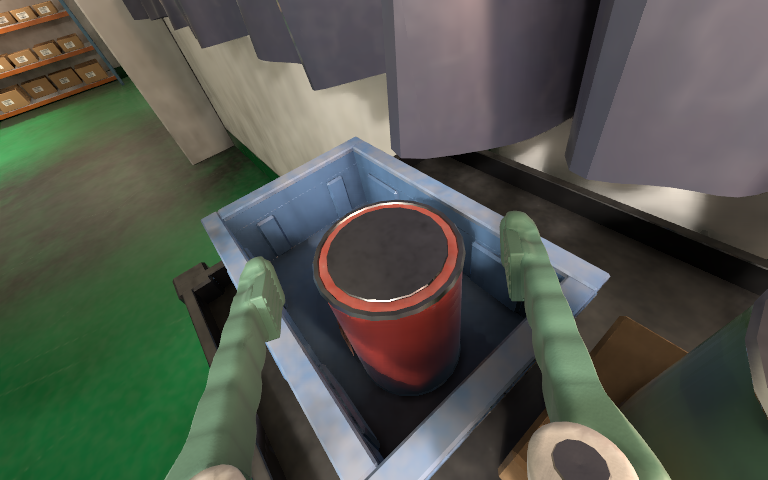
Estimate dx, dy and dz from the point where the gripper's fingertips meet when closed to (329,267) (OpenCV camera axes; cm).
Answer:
(-3.4, 0.5, 0.6)

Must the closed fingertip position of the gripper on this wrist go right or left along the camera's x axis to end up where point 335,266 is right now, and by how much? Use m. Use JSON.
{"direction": "left", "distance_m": 0.030}

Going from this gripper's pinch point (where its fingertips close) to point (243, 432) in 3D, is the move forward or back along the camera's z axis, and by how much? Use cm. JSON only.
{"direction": "back", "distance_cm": 8.4}

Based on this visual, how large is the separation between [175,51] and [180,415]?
228.6 cm

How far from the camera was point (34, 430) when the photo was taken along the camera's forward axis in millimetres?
1244

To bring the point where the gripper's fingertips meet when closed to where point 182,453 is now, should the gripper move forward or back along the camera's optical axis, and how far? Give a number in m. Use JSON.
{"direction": "back", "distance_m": 0.098}

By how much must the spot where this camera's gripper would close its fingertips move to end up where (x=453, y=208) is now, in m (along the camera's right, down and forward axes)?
(0.059, -0.038, 0.095)

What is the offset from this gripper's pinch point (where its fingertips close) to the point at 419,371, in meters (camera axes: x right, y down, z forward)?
(0.023, 0.081, 0.039)

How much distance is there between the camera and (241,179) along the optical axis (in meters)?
2.294

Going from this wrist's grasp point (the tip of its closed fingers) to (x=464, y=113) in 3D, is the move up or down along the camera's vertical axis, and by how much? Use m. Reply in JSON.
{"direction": "up", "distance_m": 0.109}

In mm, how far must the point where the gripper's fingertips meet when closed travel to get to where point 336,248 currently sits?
35

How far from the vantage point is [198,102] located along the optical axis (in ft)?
7.757

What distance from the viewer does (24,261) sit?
2042 mm

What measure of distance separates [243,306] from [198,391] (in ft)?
4.659

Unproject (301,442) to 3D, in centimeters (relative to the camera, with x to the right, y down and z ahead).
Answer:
(-6.8, 16.6, 25.5)

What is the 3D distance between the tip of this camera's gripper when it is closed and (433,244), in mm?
29

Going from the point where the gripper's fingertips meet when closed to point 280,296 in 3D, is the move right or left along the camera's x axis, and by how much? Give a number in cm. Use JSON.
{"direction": "left", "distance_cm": 6.0}

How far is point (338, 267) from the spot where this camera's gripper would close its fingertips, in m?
0.029

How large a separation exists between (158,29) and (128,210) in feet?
4.095

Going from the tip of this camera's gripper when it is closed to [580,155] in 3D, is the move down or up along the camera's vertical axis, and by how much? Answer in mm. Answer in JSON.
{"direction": "up", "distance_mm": 66}
